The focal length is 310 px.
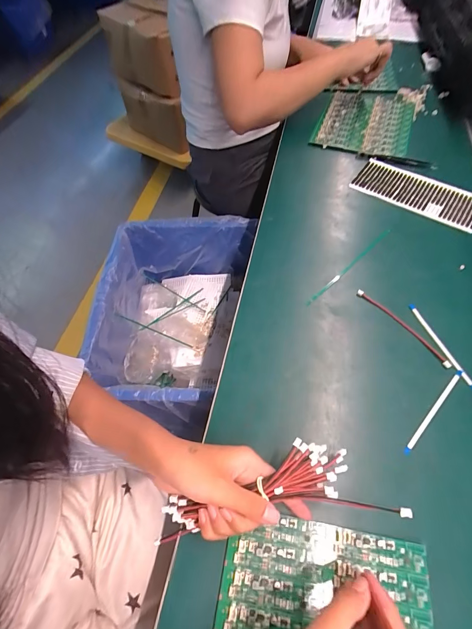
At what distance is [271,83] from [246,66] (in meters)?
0.057

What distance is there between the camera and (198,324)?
0.740 metres

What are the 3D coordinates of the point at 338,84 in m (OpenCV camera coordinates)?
(0.213, -0.475, 0.633)

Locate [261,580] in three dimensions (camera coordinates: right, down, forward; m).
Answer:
(0.021, 0.224, 0.258)

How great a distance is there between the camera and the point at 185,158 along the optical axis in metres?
1.353

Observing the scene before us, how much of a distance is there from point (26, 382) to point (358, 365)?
1.049ft

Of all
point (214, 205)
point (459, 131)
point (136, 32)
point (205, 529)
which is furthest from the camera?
point (136, 32)

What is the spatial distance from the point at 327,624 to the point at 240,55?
28.19 inches

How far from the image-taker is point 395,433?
12.44 inches

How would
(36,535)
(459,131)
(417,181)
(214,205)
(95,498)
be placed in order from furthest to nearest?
(214,205) > (459,131) > (417,181) > (95,498) > (36,535)

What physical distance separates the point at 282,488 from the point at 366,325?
0.219 m

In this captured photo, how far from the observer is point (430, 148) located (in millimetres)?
550

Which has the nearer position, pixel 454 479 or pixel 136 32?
pixel 454 479

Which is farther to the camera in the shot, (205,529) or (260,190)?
(260,190)

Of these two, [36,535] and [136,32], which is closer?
[36,535]

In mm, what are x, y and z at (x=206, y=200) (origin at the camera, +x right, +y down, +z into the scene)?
(-85, -330, 885)

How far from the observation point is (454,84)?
61.7 cm

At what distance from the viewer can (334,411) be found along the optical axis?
0.330m

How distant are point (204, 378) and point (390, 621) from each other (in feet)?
1.698

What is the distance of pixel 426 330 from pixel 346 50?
0.514m

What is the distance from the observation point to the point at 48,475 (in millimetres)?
261

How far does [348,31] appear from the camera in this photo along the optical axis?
84.9 centimetres

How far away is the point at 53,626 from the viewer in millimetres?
318
